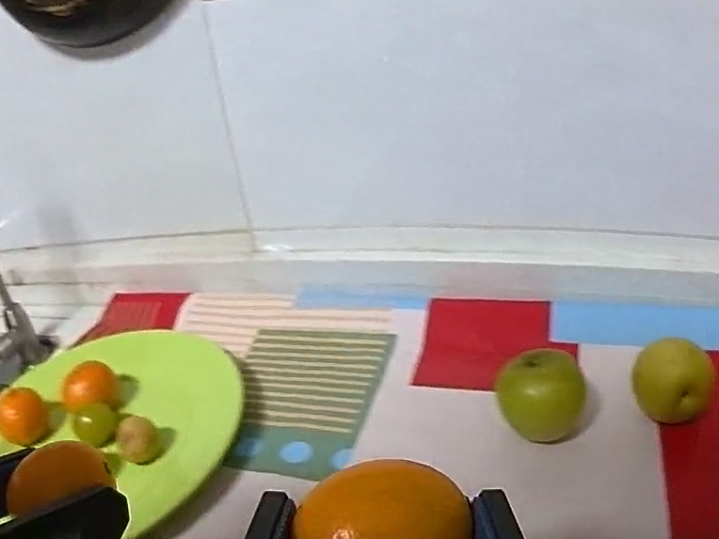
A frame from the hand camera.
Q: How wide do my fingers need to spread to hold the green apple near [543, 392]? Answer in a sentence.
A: A grasp on the green apple near [543, 392] requires a jaw opening of about 1.8 inches.
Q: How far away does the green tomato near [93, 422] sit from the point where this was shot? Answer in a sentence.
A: The green tomato near [93, 422] is at a depth of 13.0 inches.
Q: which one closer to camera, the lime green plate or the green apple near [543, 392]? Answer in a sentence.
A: From the camera's viewpoint, the closer of the lime green plate and the green apple near [543, 392] is the green apple.
